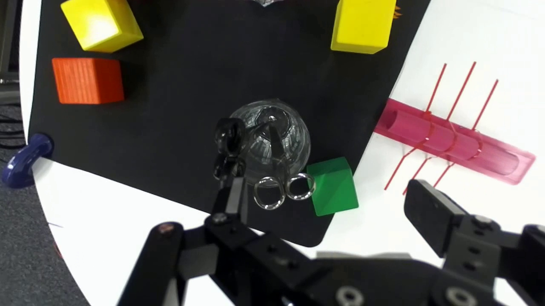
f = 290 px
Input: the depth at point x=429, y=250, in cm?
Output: 40.1cm from the camera.
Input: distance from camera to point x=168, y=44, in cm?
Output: About 35.4cm.
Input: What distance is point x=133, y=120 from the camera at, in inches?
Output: I'd estimate 15.1in.
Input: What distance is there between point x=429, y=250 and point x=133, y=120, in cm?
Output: roughly 43.8cm
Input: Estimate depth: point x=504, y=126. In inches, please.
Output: Roughly 13.7in from the viewpoint.
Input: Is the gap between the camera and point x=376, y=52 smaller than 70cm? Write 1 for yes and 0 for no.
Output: 1
